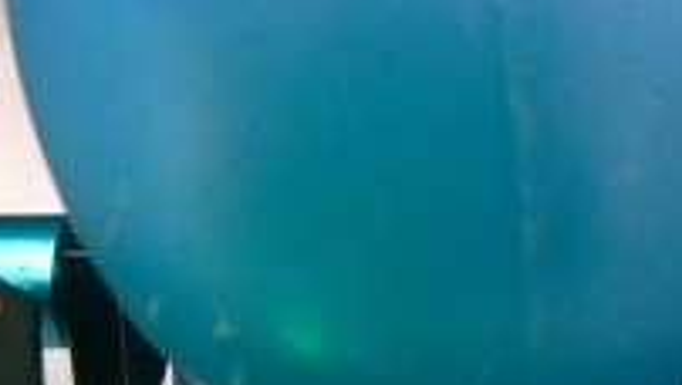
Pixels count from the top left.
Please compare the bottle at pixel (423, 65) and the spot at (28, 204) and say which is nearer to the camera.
The bottle at pixel (423, 65).
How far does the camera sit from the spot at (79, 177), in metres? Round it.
Around 0.05 metres.
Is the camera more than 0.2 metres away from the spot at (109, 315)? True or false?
False.
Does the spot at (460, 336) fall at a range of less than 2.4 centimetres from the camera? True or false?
False.
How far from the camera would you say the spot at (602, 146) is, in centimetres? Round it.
Around 5 centimetres.
